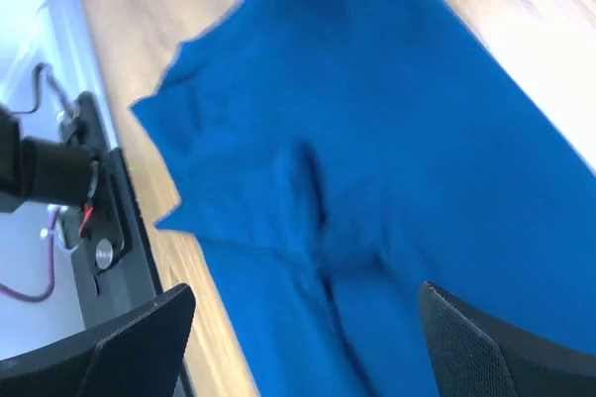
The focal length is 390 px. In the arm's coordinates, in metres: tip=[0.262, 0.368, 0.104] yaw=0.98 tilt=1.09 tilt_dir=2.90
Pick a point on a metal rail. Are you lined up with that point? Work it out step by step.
Metal rail: pixel (99, 213)
Going straight down, the gripper lands at: (389, 288)
Offset right in the picture: about -0.314 m
Offset up in the picture: about 0.078 m
Picture right, in the arm's axes = (cos(yaw), sin(yaw)) = (cos(0.98), sin(0.98)) = (0.557, 0.830)
Picture up, in the arm's axes = (-sin(yaw), cos(yaw)) = (-0.830, 0.557)
Move = offset right * picture right + offset up * picture up = -0.314 * (0.557, 0.830) + 0.078 * (-0.830, 0.557) = (-0.240, -0.217) m
New position = tip + move = (0.262, 0.368) + (-0.240, -0.217) = (0.022, 0.151) m
Length of the move = sqrt((-0.240)^2 + (-0.217)^2) = 0.324 m
Lined up (within 0.02 m)? 0.324 >= 0.02, so no
